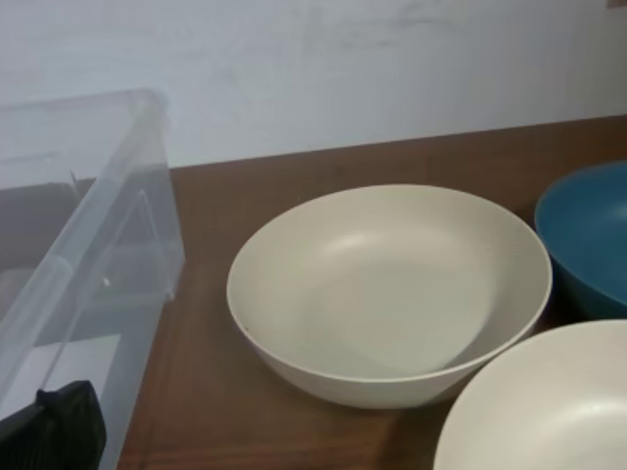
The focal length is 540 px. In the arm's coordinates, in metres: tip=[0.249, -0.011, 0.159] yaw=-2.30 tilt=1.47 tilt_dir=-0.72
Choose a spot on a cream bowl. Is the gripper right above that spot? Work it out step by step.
Cream bowl: at (563, 422)
Where the gripper would land: below the image
Gap right in the image ≈ 0.089 m
Gap up in the image ≈ 0.115 m
Image right, in the arm's axes = (cos(yaw), sin(yaw)) = (cos(-2.30), sin(-2.30)) = (-0.666, -0.746)
Image up, in the arm's axes = (-sin(yaw), cos(yaw)) = (0.746, -0.666)
Move = gap right × image right + gap up × image up = 0.089 × (-0.666, -0.746) + 0.115 × (0.746, -0.666) = (0.027, -0.143) m
Goal = tip + move = (0.249, -0.011) + (0.027, -0.143) = (0.276, -0.154) m
Distance to move = √(0.027² + (-0.143)²) = 0.146 m
Lined up (within 0.02 m)? 0.146 ≥ 0.02, so no
